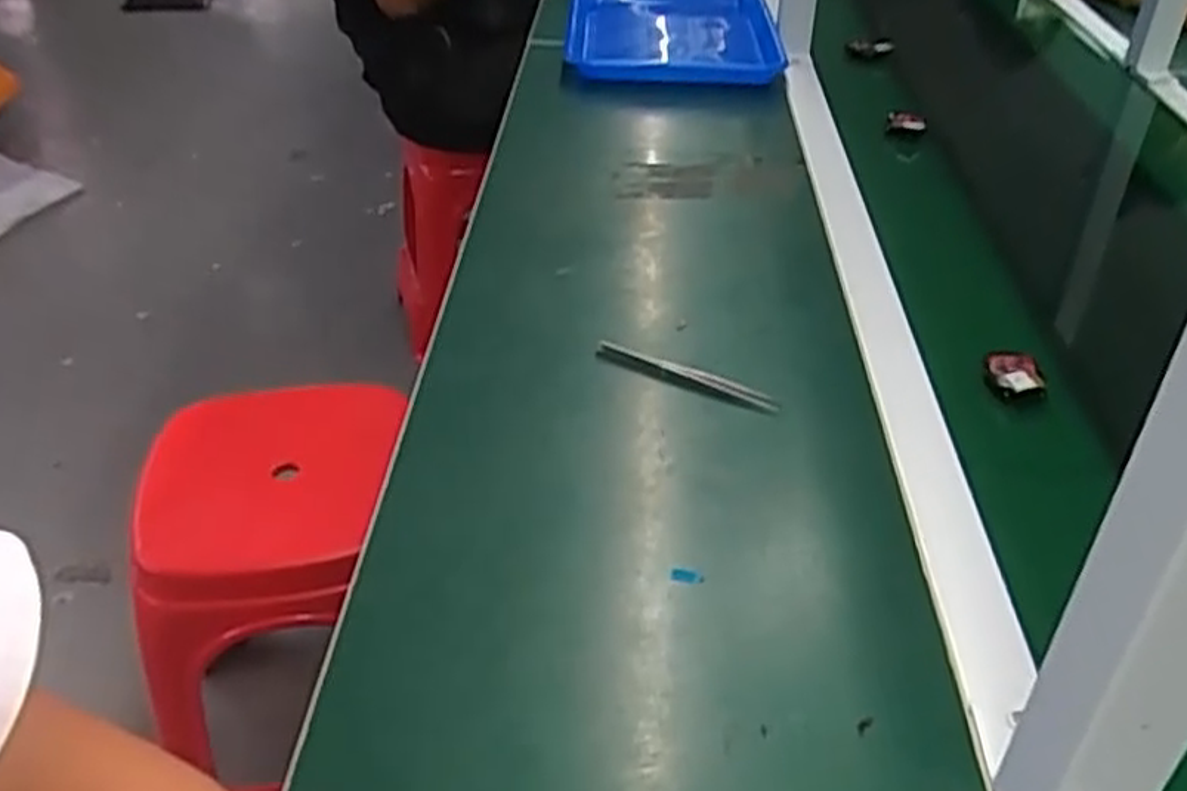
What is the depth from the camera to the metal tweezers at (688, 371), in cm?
66.0
